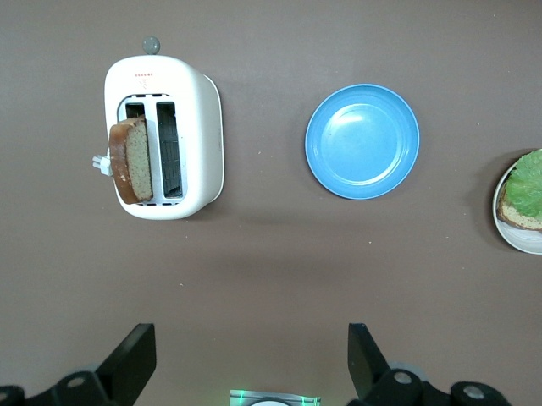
- If I rotate the picture 270 degrees clockwise, is the gripper below or above the toaster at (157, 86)?
- Above
- To get the toaster closer to the gripper, should someone slide it left or right in the camera image?
- Right
